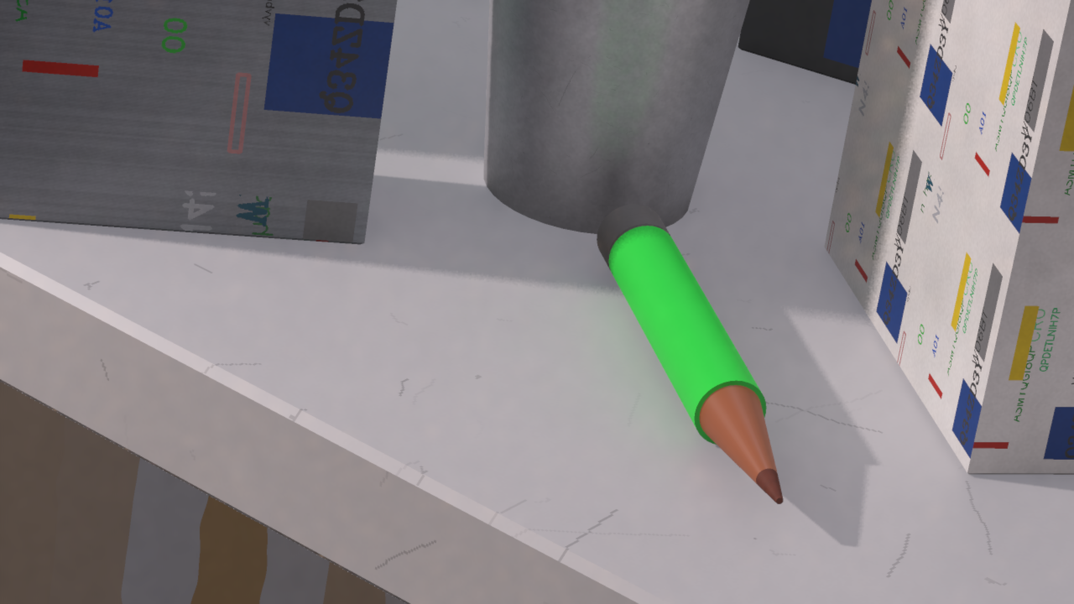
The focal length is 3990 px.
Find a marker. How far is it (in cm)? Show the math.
Pixel: (689, 341)
Endpoints: (667, 374), (729, 338)
Size in the image = sqrt((729 - 667)**2 + (374 - 338)**2) = 72 px
Actual size ~ 1.5 cm
Distance = focal length * actual size / size in the image = 3990 * 1.5 / 72 = 83.1 cm
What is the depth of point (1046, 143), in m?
0.78
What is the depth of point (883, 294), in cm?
86.6
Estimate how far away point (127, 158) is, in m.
0.86
